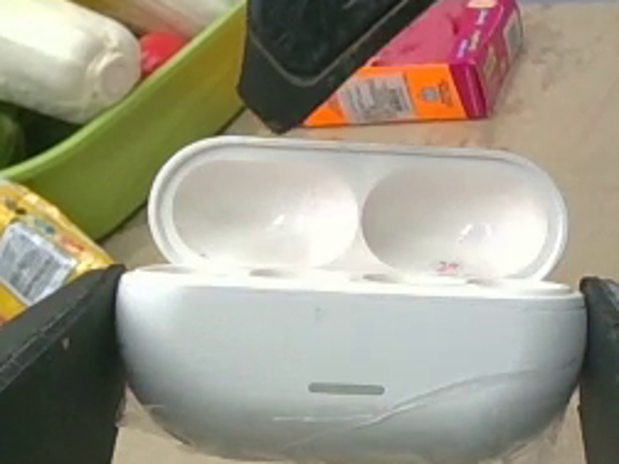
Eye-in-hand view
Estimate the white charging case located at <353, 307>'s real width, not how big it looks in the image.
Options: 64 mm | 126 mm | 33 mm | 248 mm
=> 64 mm
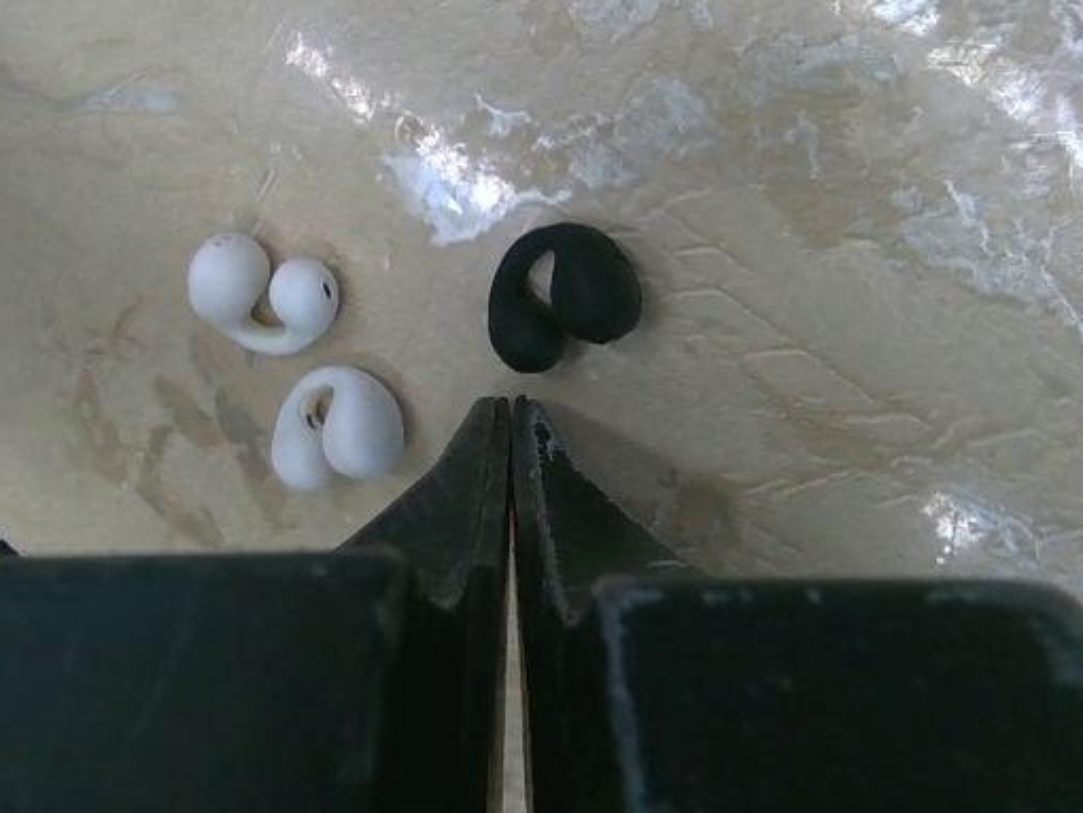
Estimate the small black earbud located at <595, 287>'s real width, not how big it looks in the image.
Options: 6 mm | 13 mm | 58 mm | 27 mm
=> 27 mm
